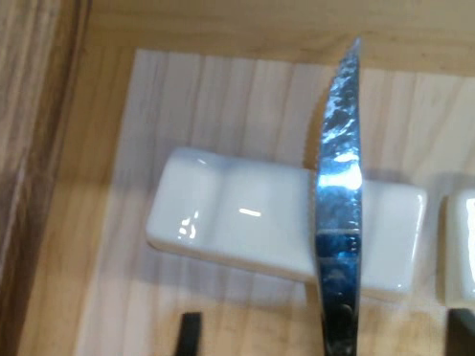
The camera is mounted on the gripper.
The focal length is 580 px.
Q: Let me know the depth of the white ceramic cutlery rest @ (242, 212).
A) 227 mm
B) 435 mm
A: A
